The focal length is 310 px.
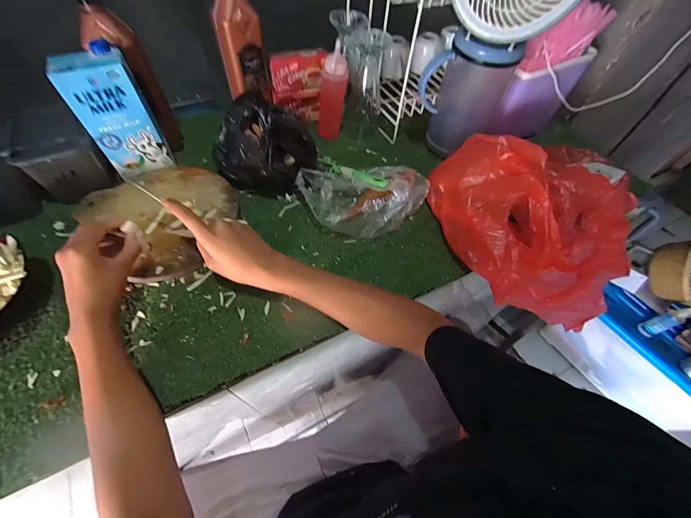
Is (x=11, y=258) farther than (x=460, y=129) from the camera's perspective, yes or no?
No

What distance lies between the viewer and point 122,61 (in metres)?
0.456

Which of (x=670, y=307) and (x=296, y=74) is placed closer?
(x=296, y=74)

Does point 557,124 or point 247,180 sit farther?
point 557,124

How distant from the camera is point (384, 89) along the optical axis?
2.367 feet

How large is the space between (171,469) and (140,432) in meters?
0.052

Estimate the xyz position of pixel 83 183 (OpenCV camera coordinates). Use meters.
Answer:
(-0.461, -0.132, 0.537)

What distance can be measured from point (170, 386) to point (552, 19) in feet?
2.386

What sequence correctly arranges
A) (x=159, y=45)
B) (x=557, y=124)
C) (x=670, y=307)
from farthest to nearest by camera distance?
(x=159, y=45) → (x=670, y=307) → (x=557, y=124)

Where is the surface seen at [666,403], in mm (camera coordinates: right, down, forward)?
(1165, 524, 1106)

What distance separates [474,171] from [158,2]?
1548 mm

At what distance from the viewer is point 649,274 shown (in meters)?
1.112

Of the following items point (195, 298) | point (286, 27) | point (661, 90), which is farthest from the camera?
point (286, 27)

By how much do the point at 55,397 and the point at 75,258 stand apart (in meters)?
0.173

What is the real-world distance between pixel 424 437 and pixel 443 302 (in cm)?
100.0

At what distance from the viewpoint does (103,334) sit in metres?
0.362

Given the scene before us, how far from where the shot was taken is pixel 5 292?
388 mm

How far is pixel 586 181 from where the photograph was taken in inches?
18.07

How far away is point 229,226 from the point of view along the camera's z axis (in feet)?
1.358

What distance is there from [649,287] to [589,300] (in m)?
1.004

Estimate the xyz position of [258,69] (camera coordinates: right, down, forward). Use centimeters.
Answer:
(-17.2, -37.4, 60.3)

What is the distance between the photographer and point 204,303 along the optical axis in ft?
1.476

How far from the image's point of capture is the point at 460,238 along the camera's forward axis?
49.4cm
